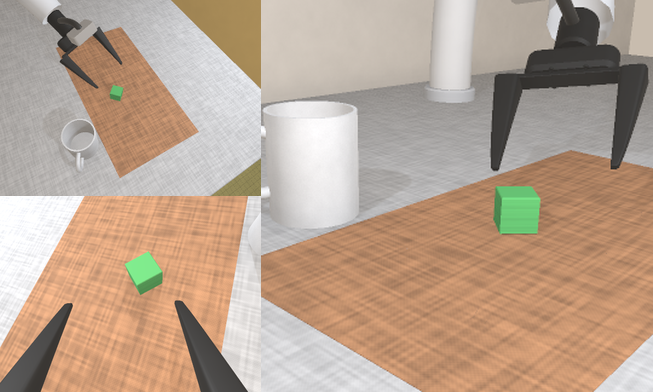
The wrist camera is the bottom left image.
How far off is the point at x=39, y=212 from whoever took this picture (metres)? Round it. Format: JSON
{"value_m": 0.28}
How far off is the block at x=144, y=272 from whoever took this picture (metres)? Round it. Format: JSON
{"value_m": 0.17}
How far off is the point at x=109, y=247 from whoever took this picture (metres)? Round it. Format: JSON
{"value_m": 0.23}
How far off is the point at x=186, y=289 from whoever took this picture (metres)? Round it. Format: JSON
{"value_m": 0.19}
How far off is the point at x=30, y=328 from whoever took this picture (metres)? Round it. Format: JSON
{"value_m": 0.20}
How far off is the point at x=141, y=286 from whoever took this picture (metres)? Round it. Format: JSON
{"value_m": 0.17}
